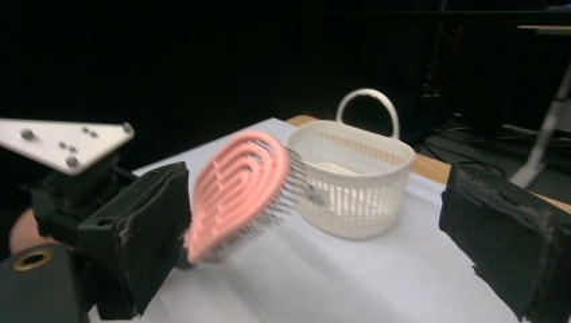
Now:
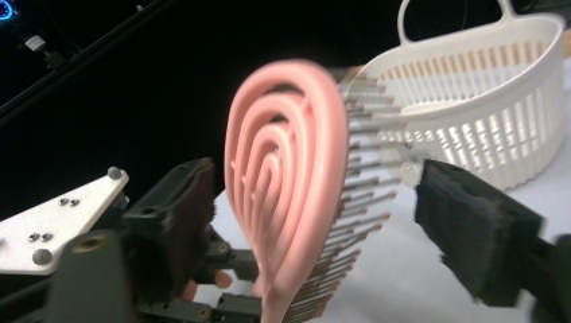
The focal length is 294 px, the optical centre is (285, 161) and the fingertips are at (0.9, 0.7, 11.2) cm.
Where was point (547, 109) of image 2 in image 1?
[391, 199]
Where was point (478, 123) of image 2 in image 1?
[353, 190]
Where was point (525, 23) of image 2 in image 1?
[400, 145]
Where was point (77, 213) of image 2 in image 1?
[95, 143]
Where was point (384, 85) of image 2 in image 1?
[317, 139]
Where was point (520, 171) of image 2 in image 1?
[366, 230]
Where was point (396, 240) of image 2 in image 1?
[277, 247]
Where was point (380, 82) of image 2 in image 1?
[315, 136]
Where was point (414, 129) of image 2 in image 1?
[318, 179]
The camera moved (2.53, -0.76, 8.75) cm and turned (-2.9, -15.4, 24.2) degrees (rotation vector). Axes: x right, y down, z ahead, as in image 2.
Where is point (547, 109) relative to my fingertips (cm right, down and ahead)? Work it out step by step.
In image 1: (391, 199)
Lens distortion: small
Corrected for the turn = (391, 199) rotated by (2.9, 15.4, -24.2) degrees = (494, 117)
Disparity in x = 494 - 547 = -53 px
Pixels from centre = 494 - 285 = 209 px
Depth = (focal length × move right - pixels from centre × move ahead) / disparity = (294 × 2.53 - 209 × 8.75) / (-53) = (743.82 - 1828.75) / (-53) = -1084.93 / (-53) = 20.5 cm
Right of the camera ≈ 18.5 cm
Down from the camera ≈ -3.6 cm
From the fingertips = (right, down, depth) - fingertips = (18.5, -3.6, 20.5) - (0.9, 0.7, 11.2) = (17.6, -4.3, 9.3) cm
Between the fingers? no
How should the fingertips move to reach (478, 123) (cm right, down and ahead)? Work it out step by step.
In image 1: (353, 190)
Lens distortion: small
Corrected for the turn = (353, 190) rotated by (2.9, 15.4, -24.2) degrees = (445, 126)
Disparity in x = 445 - 478 = -33 px
Pixels from centre = 445 - 285 = 160 px
Depth = (focal length × move right - pixels from centre × move ahead) / disparity = (294 × 2.53 - 160 × 8.75) / (-33) = (743.82 - 1400) / (-33) = -656.18 / (-33) = 19.9 cm
Right of the camera ≈ 13.3 cm
Down from the camera ≈ -2.6 cm
From the fingertips = (right, down, depth) - fingertips = (13.3, -2.6, 19.9) - (0.9, 0.7, 11.2) = (12.4, -3.3, 8.7) cm
Between the fingers? no
